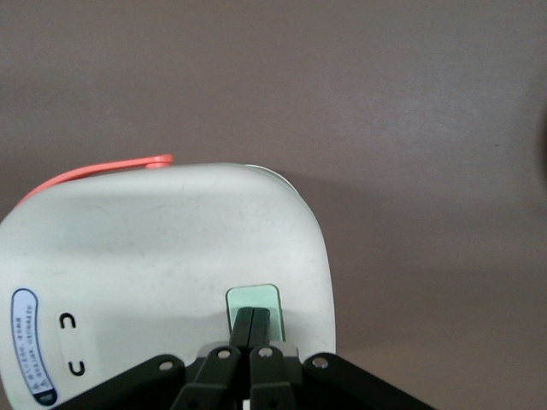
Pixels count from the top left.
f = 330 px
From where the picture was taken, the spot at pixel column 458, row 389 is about 35.1cm away.
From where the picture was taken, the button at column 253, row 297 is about 15.5cm away.
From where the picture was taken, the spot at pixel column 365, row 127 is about 32.0cm away.
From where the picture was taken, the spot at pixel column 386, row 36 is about 30.9cm away.
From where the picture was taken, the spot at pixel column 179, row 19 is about 31.2cm away.
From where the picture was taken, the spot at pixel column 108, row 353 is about 16.0cm away.
